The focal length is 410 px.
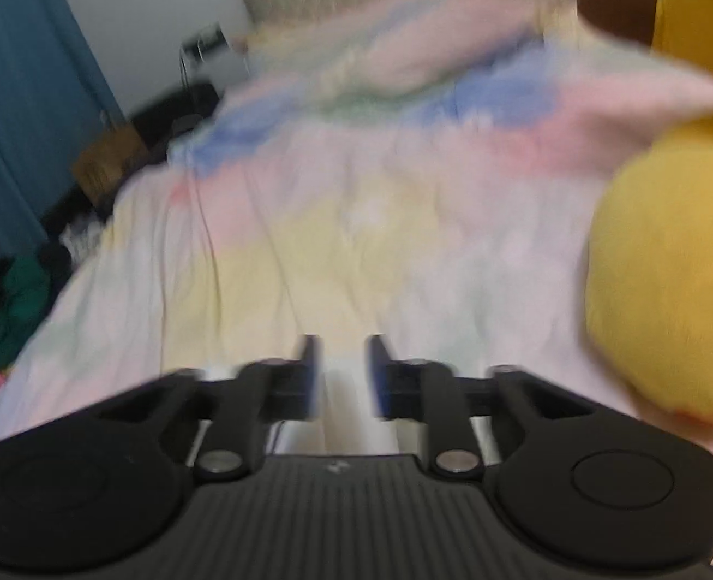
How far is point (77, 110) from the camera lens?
1.227m

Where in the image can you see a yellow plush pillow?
[683, 281]

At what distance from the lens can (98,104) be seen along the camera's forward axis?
4.304 feet

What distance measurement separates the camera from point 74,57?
3.879 ft

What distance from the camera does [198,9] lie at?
1136 mm

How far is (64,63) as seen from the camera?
3.698ft

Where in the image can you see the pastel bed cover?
(361, 214)

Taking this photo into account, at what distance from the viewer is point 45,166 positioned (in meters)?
1.152

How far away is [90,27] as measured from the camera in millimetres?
1182
